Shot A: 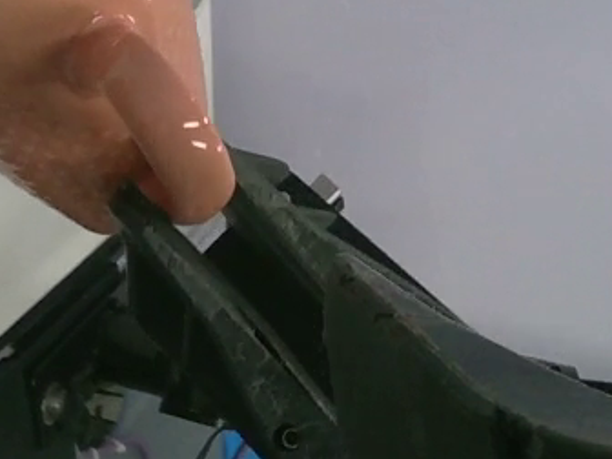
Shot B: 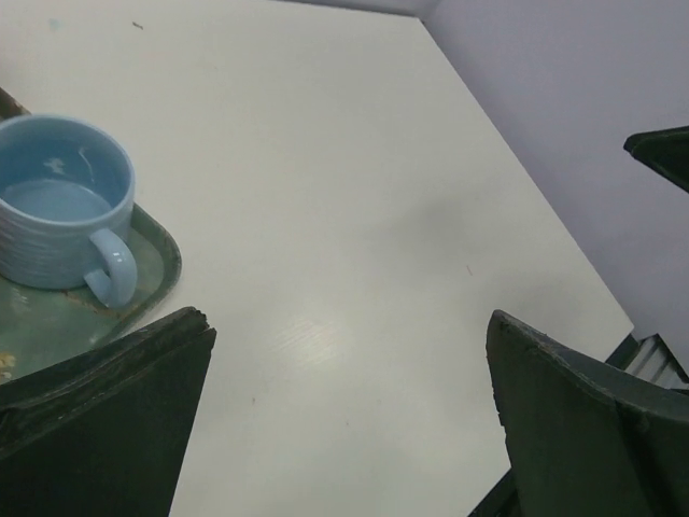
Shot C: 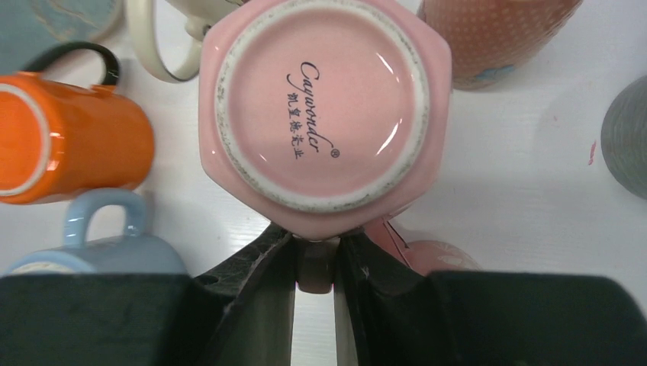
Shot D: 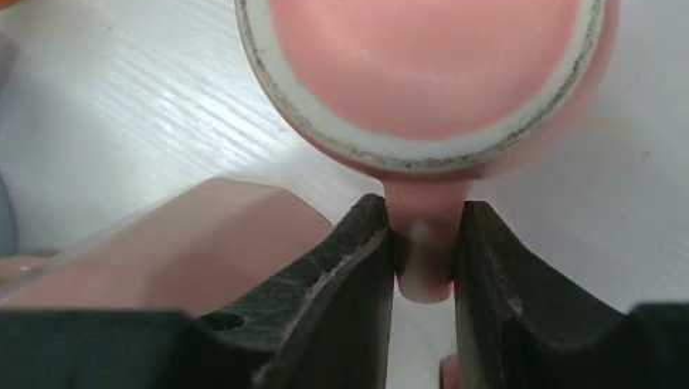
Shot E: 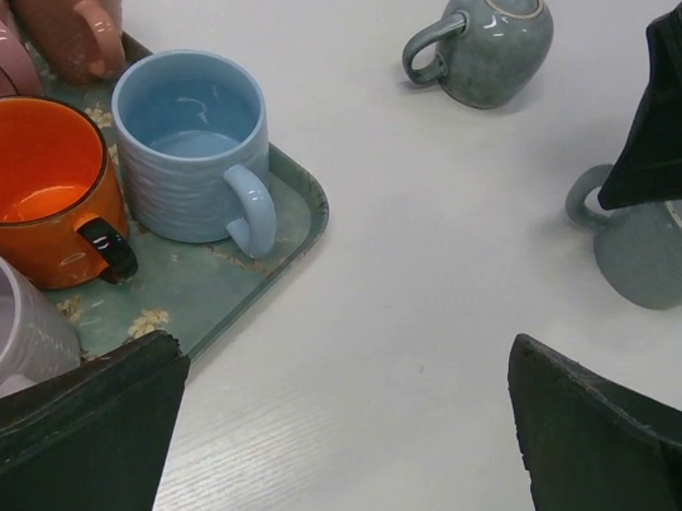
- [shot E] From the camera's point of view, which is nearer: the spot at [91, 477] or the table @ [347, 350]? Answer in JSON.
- {"estimate": "spot at [91, 477]"}
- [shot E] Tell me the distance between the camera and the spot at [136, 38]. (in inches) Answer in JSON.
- {"estimate_in": 18.8}
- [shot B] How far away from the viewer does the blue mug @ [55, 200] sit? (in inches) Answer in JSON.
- {"estimate_in": 14.0}
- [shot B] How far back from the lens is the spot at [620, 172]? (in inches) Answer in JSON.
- {"estimate_in": 29.6}
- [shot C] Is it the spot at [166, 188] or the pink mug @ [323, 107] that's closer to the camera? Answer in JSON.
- {"estimate": "pink mug @ [323, 107]"}
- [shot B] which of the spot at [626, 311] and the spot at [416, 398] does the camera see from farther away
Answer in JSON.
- {"estimate": "spot at [626, 311]"}
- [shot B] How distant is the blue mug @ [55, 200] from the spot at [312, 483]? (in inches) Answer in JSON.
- {"estimate_in": 11.8}
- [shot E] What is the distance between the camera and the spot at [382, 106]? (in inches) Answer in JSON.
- {"estimate_in": 19.1}
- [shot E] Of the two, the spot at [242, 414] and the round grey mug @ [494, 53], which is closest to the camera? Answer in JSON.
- {"estimate": "spot at [242, 414]"}
